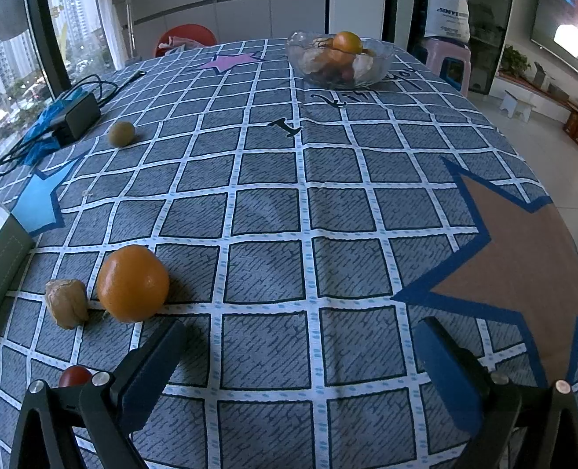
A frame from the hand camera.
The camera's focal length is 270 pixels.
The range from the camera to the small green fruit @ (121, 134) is 0.204 m.
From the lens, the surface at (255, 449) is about 0.079 m away.
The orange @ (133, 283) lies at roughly 0.101 m from the camera.
